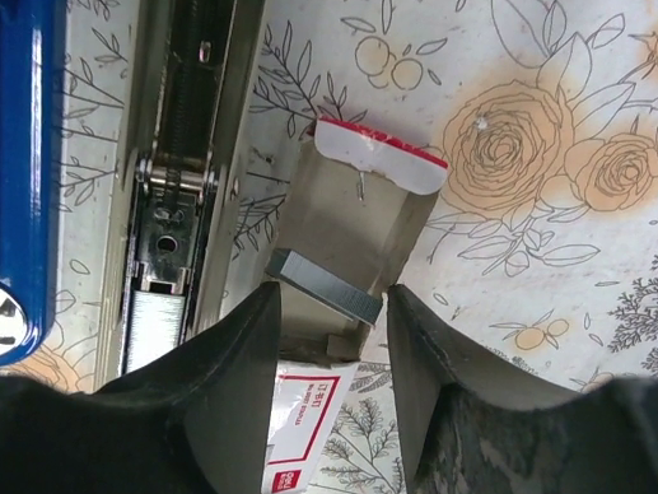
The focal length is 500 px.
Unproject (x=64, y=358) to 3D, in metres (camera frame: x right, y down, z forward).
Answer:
(-0.085, 0.036, 0.161)

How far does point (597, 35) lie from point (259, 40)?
9.3 centimetres

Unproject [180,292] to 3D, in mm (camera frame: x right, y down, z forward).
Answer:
(-36, 11, 122)

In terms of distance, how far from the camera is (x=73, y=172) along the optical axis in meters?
0.130

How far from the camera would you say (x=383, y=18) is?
0.120 m

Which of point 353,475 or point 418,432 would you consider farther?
point 353,475

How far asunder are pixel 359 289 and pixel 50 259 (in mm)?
88

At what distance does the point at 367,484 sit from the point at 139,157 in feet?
0.573

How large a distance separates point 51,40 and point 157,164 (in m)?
0.037

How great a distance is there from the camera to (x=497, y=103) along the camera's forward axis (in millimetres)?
135

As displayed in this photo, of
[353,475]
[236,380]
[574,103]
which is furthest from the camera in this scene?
[353,475]

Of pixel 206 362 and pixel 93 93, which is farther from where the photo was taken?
pixel 93 93

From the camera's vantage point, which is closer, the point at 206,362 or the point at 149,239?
the point at 206,362

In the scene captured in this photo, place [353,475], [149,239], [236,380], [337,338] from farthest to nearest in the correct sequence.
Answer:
[353,475] > [337,338] > [149,239] > [236,380]

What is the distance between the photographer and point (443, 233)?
0.508 feet

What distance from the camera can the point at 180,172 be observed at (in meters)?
0.108

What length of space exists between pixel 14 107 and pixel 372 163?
0.084m

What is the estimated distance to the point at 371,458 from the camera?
209 mm

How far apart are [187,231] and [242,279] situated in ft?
0.139

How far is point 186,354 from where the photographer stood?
91mm

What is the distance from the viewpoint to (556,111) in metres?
0.138

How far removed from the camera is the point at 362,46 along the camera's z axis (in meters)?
0.123

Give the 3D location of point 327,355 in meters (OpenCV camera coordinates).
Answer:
(0.000, 0.035, 0.160)
